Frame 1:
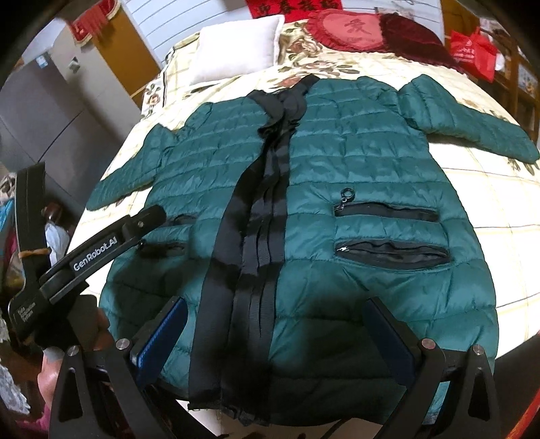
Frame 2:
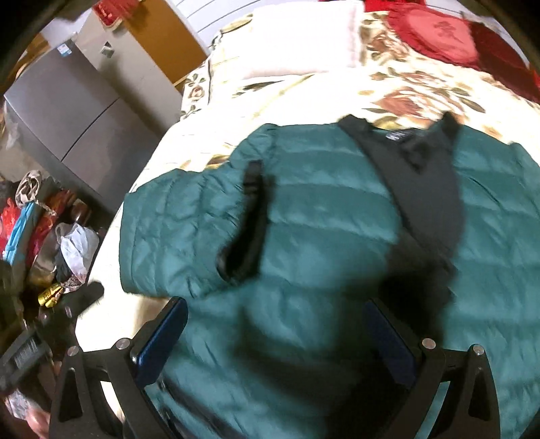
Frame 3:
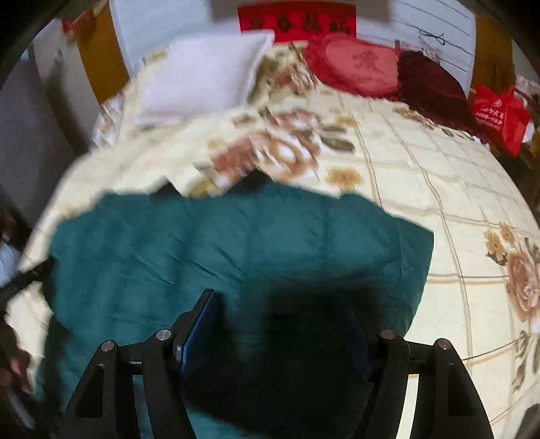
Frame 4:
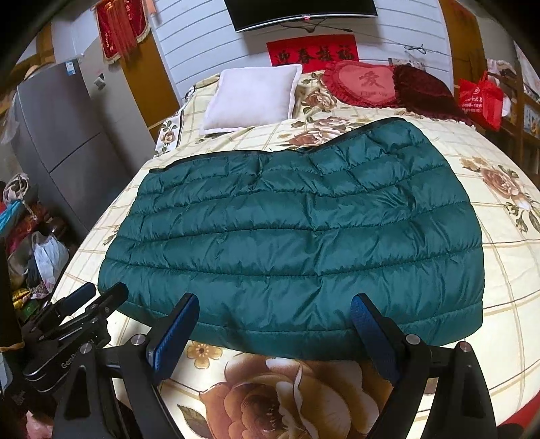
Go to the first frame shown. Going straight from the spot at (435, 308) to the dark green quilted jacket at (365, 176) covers 15 cm.
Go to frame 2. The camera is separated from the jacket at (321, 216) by 18 cm.
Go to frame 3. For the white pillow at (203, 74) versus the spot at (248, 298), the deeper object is the white pillow at (203, 74).
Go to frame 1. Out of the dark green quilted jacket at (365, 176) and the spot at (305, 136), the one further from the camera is the spot at (305, 136).
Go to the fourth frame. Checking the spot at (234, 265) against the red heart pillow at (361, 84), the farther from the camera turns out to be the red heart pillow at (361, 84).
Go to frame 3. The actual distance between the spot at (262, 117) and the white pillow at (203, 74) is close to 28 cm.
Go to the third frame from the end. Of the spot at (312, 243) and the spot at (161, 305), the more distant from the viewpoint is the spot at (161, 305).
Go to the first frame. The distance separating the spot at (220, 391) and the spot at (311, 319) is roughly 10 cm.
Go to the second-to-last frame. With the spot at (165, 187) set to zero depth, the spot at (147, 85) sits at 21 cm.
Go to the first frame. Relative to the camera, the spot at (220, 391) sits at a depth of 14 cm.
